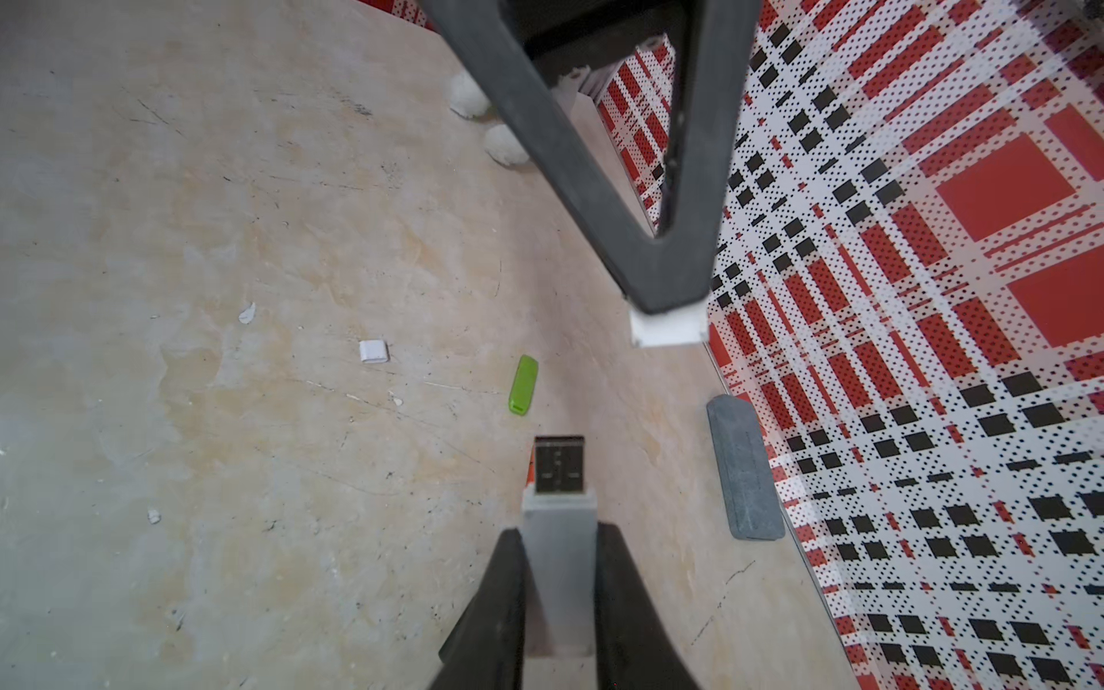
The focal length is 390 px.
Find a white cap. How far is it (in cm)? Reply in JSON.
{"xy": [666, 328], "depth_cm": 9.0}
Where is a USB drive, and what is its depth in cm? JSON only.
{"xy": [559, 573], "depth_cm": 9.2}
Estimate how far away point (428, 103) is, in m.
0.483
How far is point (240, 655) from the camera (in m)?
0.210
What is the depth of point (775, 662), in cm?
41.1
